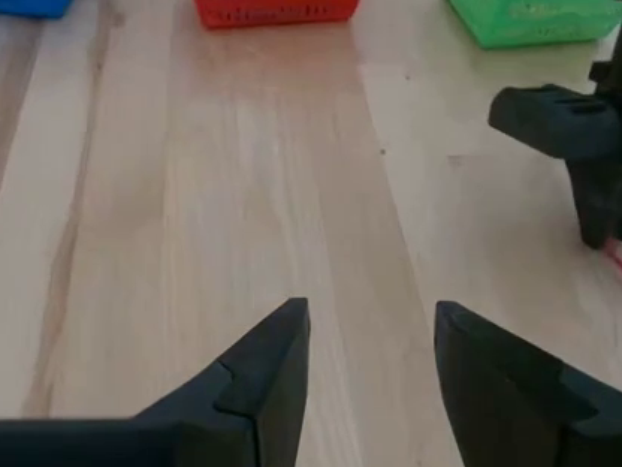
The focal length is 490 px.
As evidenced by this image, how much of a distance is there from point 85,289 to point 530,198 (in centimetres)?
27.5

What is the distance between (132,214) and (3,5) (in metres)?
0.22

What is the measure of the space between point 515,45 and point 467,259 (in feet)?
0.74

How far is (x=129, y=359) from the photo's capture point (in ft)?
0.78

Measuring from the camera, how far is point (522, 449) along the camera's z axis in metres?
0.07

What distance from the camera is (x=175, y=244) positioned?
0.28 m

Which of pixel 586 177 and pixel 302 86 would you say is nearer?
pixel 586 177

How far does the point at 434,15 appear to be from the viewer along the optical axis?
0.42 metres

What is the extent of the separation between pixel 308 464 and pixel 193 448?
199 millimetres

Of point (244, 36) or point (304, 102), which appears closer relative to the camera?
point (304, 102)

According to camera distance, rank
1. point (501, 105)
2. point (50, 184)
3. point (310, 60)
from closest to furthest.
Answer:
point (501, 105)
point (50, 184)
point (310, 60)

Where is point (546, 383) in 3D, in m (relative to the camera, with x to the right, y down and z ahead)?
(0.034, 0.021, 0.068)

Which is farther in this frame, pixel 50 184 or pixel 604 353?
pixel 50 184

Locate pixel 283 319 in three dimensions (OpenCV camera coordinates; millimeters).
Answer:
(-5, 16, 93)

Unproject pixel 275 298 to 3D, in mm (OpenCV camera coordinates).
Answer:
(-19, 35, 263)

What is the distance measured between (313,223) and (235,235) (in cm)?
4.6

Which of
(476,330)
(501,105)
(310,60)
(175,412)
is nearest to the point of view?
(175,412)

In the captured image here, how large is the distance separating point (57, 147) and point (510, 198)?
292 millimetres

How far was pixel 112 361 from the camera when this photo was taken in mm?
237

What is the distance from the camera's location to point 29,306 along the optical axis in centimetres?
24.9

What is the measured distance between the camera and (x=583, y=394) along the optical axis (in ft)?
0.21

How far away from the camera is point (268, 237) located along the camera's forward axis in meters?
0.28

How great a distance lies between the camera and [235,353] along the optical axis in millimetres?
77
